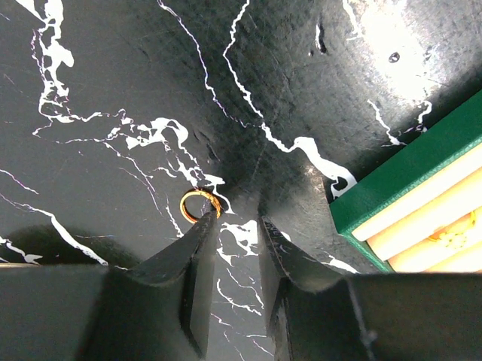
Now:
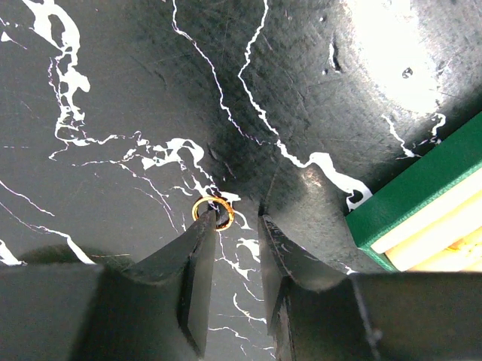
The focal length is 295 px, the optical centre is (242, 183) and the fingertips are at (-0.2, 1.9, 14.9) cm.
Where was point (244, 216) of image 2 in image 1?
[228, 200]
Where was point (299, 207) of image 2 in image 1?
[283, 192]
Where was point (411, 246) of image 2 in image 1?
[393, 234]
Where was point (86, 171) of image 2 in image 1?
[71, 148]
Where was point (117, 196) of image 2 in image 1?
[101, 176]
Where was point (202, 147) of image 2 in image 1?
[186, 128]
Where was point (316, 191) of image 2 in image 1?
[300, 177]
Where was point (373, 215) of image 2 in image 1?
[356, 202]
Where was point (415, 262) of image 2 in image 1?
[396, 251]
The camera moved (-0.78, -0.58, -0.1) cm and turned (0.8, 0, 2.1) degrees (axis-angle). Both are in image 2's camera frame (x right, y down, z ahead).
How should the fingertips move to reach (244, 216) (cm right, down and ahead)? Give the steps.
In image 1: (228, 200)
Lens distortion: small
Without the rotation = (228, 200) rotated by (-0.8, 0, -2.1) degrees = (229, 205)
Shift in x = 229 − 244 = -15 px
Pixels from centre = 229 − 242 = -13 px
Depth = (focal length × move right − pixels from centre × move ahead) / shift = (295 × (-0.78) − (-13) × (-0.1)) / (-15) = (-230.1 − 1.3) / (-15) = -231.4 / (-15) = 15.4 cm
Right of the camera = (x − centre x) × depth / focal length = (244 − 242) × 15.4 / 295 = 0.1 cm
Down from the camera = (y − centre y) × depth / focal length = (216 − 183) × 15.4 / 295 = 1.7 cm
Offset = (right, down, depth) − fingertips = (0.1, 1.7, 15.4) − (-0.2, 1.9, 14.9) = (0.3, -0.2, 0.5) cm
Between the fingers? yes
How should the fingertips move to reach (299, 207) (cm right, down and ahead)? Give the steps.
In image 1: (283, 192)
Lens distortion: small
Without the rotation = (283, 192) rotated by (-0.8, 0, -2.1) degrees = (283, 195)
Shift in x = 283 − 299 = -16 px
Pixels from centre = 283 − 242 = 41 px
Depth = (focal length × move right − pixels from centre × move ahead) / shift = (295 × (-0.78) − 41 × (-0.1)) / (-16) = (-230.1 − (-4.1)) / (-16) = -226 / (-16) = 14.1 cm
Right of the camera = (x − centre x) × depth / focal length = (299 − 242) × 14.1 / 295 = 2.7 cm
Down from the camera = (y − centre y) × depth / focal length = (207 − 183) × 14.1 / 295 = 1.1 cm
Offset = (right, down, depth) − fingertips = (2.7, 1.1, 14.1) − (-0.2, 1.9, 14.9) = (2.9, -0.8, -0.8) cm
Between the fingers? maybe
